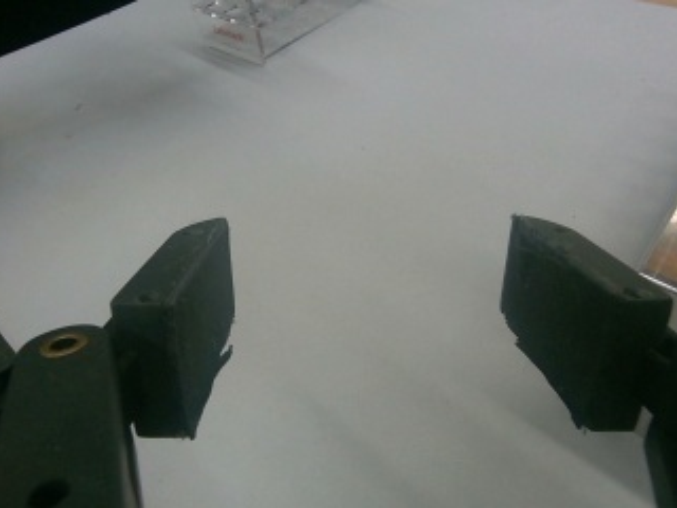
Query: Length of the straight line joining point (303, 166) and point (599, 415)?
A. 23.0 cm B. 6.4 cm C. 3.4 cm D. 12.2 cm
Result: A
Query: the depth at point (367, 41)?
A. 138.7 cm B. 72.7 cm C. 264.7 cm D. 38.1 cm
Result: D
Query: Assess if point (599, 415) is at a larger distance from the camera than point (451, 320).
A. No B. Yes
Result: A
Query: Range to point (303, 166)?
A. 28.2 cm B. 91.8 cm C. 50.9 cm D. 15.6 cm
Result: A
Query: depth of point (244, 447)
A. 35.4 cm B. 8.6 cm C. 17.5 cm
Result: C
